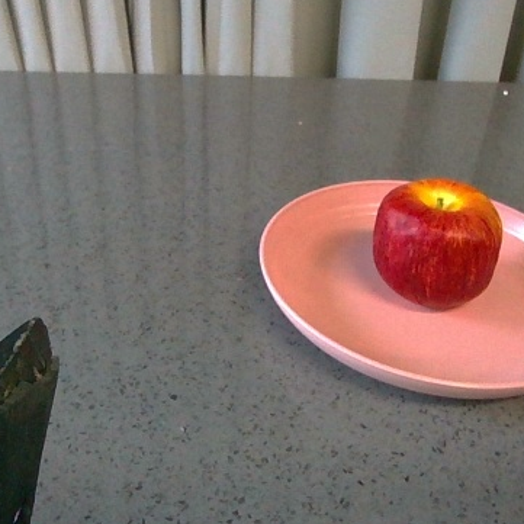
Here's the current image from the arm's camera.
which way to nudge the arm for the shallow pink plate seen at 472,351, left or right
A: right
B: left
A: right
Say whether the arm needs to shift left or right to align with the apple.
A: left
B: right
B: right
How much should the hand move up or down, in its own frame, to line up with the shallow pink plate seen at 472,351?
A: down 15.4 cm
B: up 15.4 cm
A: down 15.4 cm
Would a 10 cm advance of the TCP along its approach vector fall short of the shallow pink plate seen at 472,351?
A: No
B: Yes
B: Yes
